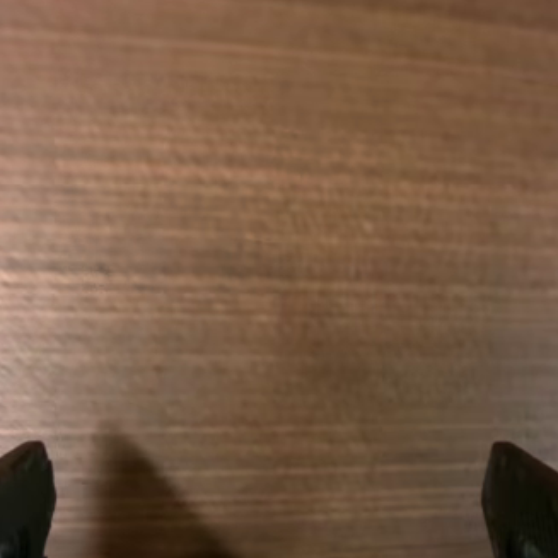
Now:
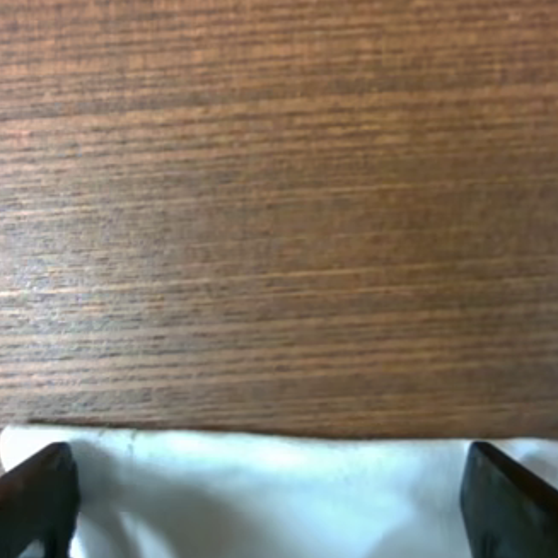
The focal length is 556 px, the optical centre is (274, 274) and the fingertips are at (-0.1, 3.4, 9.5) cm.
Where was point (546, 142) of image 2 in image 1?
[387, 331]
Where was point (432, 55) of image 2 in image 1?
[302, 250]
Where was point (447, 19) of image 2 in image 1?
[316, 223]
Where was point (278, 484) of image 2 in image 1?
out of view
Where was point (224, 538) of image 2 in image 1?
out of view
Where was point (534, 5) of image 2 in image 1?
[383, 220]
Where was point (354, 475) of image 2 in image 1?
out of view
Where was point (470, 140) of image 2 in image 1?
[327, 325]
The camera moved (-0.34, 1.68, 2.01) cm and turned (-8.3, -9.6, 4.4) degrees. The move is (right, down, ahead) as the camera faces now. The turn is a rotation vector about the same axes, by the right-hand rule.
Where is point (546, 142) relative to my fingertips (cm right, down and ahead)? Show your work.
In image 1: (387, 331)
Lens distortion: small
Corrected for the turn = (387, 331) rotated by (8.3, 9.6, -4.4) degrees = (489, 238)
Parallax in y = 238 - 142 = 96 px
Pixels from centre = 238 - 274 = -36 px
Depth = (focal length * move down - pixels from centre * move ahead) / parallax = (556 * 1.68 - (-36) * 2.01) / 96 = (934.08 - (-72.36)) / 96 = 1006.44 / 96 = 10.5 cm
Right of the camera = (x - centre x) * depth / focal length = (546 - 274) * 10.5 / 556 = 5.1 cm
Down from the camera = (y - centre y) * depth / focal length = (142 - 274) * 10.5 / 556 = -2.5 cm
Offset = (right, down, depth) - fingertips = (5.1, -2.5, 10.5) - (-0.1, 3.4, 9.5) = (5.2, -5.9, 1.0) cm
Would closing now pinch that exact spot? no
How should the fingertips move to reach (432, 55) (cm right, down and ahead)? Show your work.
In image 1: (302, 250)
Lens distortion: small
Corrected for the turn = (302, 250) rotated by (8.3, 9.6, -4.4) degrees = (393, 161)
Parallax in y = 161 - 55 = 106 px
Pixels from centre = 161 - 274 = -113 px
Depth = (focal length * move down - pixels from centre * move ahead) / parallax = (556 * 1.68 - (-113) * 2.01) / 106 = (934.08 - (-227.13)) / 106 = 1161.21 / 106 = 11.0 cm
Right of the camera = (x - centre x) * depth / focal length = (432 - 274) * 11.0 / 556 = 3.1 cm
Down from the camera = (y - centre y) * depth / focal length = (55 - 274) * 11.0 / 556 = -4.3 cm
Offset = (right, down, depth) - fingertips = (3.1, -4.3, 11.0) - (-0.1, 3.4, 9.5) = (3.2, -7.7, 1.5) cm
Would closing now pinch that exact spot? no
